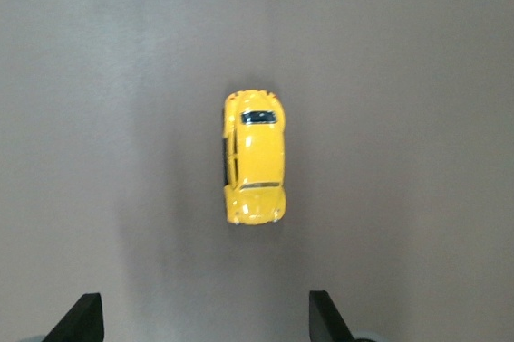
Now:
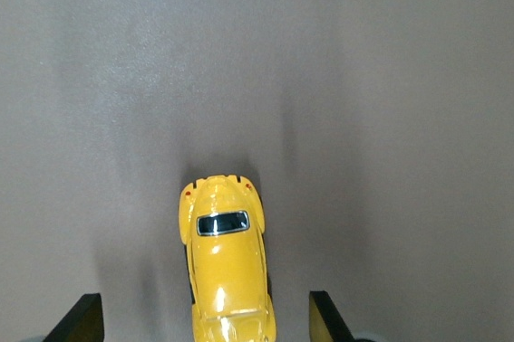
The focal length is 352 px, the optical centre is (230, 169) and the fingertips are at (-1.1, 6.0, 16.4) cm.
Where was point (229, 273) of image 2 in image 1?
[260, 152]
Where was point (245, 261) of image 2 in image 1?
[271, 145]
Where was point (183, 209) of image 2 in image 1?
[228, 109]
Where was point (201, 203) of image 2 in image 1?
[242, 104]
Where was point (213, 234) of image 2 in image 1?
[250, 123]
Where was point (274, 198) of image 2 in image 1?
[290, 111]
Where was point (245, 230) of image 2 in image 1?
[272, 123]
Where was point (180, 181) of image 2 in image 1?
[224, 94]
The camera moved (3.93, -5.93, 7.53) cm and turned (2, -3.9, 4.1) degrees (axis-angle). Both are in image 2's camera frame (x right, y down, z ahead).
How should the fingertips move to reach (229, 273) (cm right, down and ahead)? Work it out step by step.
Match in image 1: (260, 152)
Lens distortion: small
Without the rotation = (260, 152) rotated by (-2, 3.9, -4.1) degrees = (283, 161)
Disparity in y = 161 − 273 = -112 px
Pixels from centre = 161 − 169 = -8 px
Depth = (focal length × move down − pixels from centre × move ahead) ÷ disparity = (352 × (-5.93) − (-8) × 7.53) ÷ (-112) = (-2087.36 − (-60.24)) ÷ (-112) = -2027.12 ÷ (-112) = 18.1 cm
Right of the camera = (x − centre x) × depth ÷ focal length = (229 − 230) × 18.1 ÷ 352 = -0.1 cm
Down from the camera = (y − centre y) × depth ÷ focal length = (273 − 169) × 18.1 ÷ 352 = 5.3 cm
From the fingertips = (right, down, depth) − fingertips = (-0.1, 5.3, 18.1) − (-1.1, 6.0, 16.4) = (1.0, -0.7, 1.7) cm
Between the fingers? no
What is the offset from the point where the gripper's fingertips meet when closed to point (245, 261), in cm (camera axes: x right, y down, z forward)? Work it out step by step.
Match in image 1: (271, 145)
Lens distortion: small
Without the rotation = (271, 145) rotated by (-2, 3.9, -4.1) degrees = (294, 153)
Disparity in y = 153 − 261 = -108 px
Pixels from centre = 153 − 169 = -16 px
Depth = (focal length × move down − pixels from centre × move ahead) ÷ disparity = (352 × (-5.93) − (-16) × 7.53) ÷ (-108) = (-2087.36 − (-120.48)) ÷ (-108) = -1966.88 ÷ (-108) = 18.2 cm
Right of the camera = (x − centre x) × depth ÷ focal length = (245 − 230) × 18.2 ÷ 352 = 0.8 cm
Down from the camera = (y − centre y) × depth ÷ focal length = (261 − 169) × 18.2 ÷ 352 = 4.8 cm
From the fingertips = (right, down, depth) − fingertips = (0.8, 4.8, 18.2) − (-1.1, 6.0, 16.4) = (1.9, -1.2, 1.8) cm
Between the fingers? no
